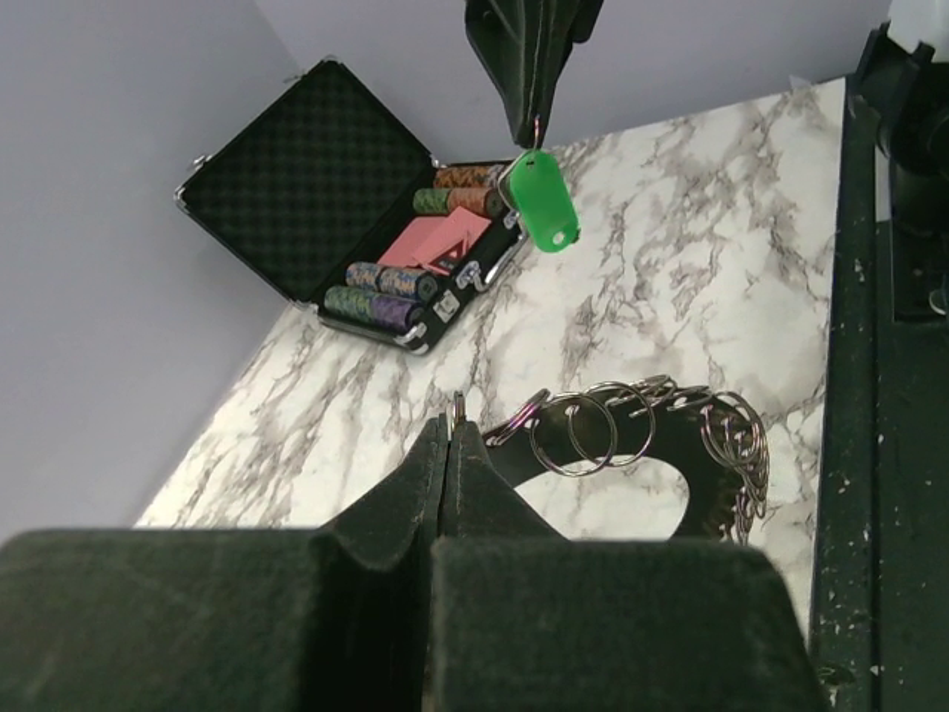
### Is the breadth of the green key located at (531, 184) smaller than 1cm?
No

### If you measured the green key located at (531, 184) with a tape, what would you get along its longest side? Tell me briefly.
It comes to about 4.1cm.

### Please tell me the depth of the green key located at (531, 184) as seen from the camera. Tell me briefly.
The depth is 23.4cm.

